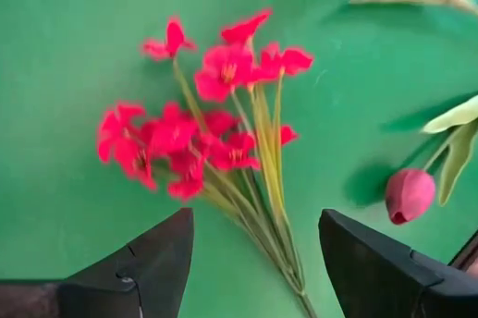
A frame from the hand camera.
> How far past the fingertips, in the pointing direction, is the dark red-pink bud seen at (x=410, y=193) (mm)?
110 millimetres
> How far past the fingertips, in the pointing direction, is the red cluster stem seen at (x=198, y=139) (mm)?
80 millimetres
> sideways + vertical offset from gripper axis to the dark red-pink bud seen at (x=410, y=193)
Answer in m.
0.134 metres right; 0.039 metres down
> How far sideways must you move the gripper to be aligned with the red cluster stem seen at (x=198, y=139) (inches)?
0.9 inches left
